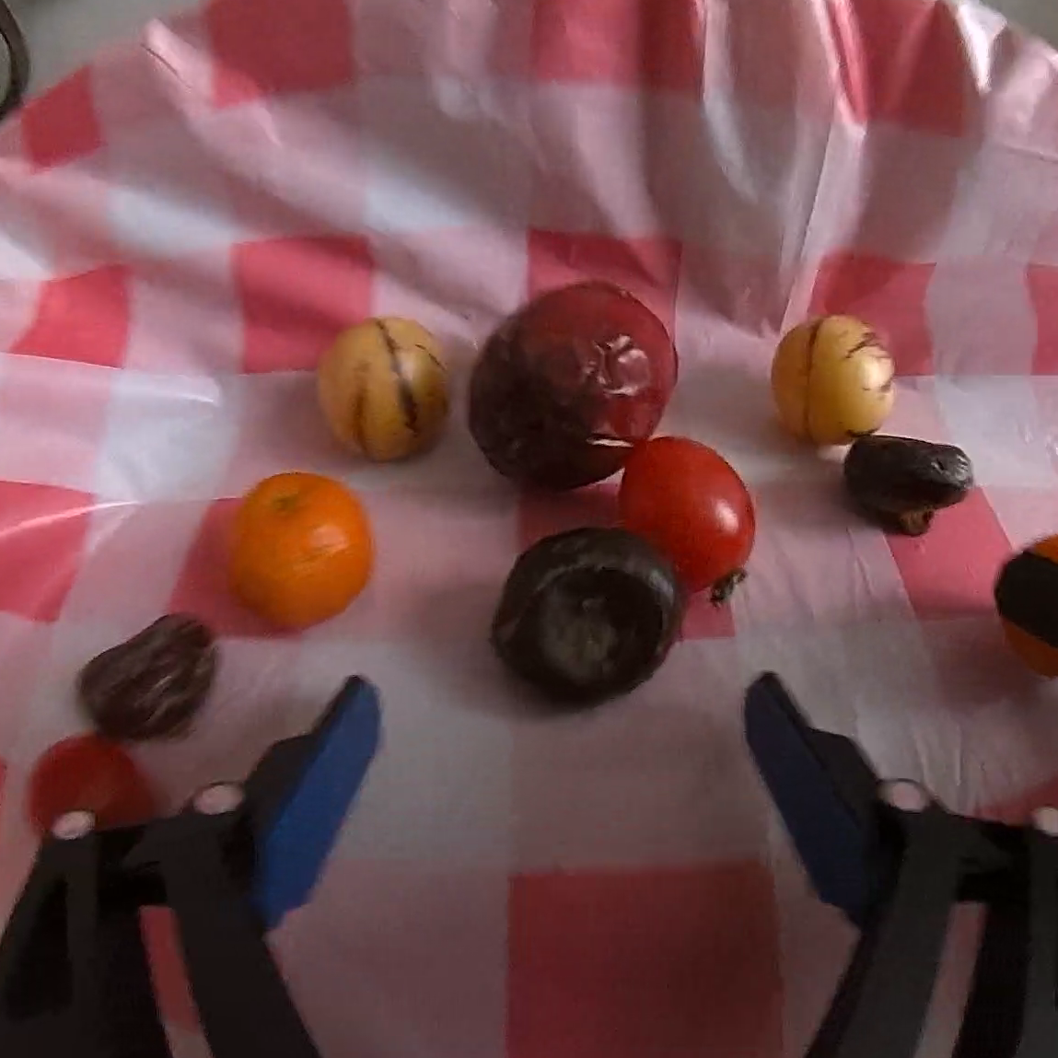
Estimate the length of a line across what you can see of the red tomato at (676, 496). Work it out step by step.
Actual span: about 3.9 cm
Edge pixels: (631, 453), (745, 561)
Apparent span = sqrt((745 - 631)^2 + (561 - 453)^2) = 157 px
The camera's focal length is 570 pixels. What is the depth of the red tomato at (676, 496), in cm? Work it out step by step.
Depth = focal length * actual span / apparent span = 570 * 3.9 / 157 = 14.2 cm
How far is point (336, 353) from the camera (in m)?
0.16
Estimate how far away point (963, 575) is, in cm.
14.9
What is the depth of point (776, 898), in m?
0.10
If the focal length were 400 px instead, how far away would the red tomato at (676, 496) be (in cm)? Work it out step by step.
Depth = focal length * actual span / apparent span = 400 * 3.9 / 157 = 9.9 cm
